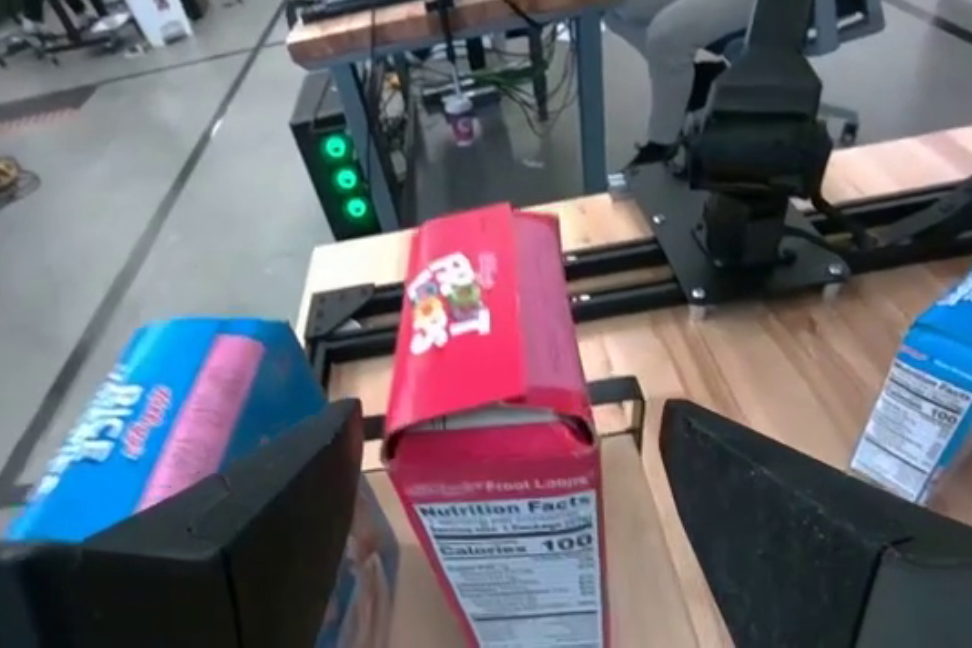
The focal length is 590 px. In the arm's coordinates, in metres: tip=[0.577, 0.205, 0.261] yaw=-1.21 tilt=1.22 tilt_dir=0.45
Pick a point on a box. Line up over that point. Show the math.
Box: at (492, 446)
Where the gripper would land: (520, 428)
Error right in the image ≈ -0.006 m
Error up in the image ≈ -0.003 m
Image right, in the arm's axes = (cos(yaw), sin(yaw)) = (cos(-1.21), sin(-1.21)) = (0.353, -0.936)
Image up, in the arm's axes = (-sin(yaw), cos(yaw)) = (0.936, 0.353)
Move = error right × image right + error up × image up = -0.006 × (0.353, -0.936) + (-0.003) × (0.936, 0.353) = (-0.005, 0.005) m
Target = tip + move = (0.577, 0.205) + (-0.005, 0.005) = (0.572, 0.210) m
Distance to move = √((-0.005)² + 0.005²) = 0.007 m
Lined up before the move (within 0.02 m)? 0.007 < 0.02, so yes
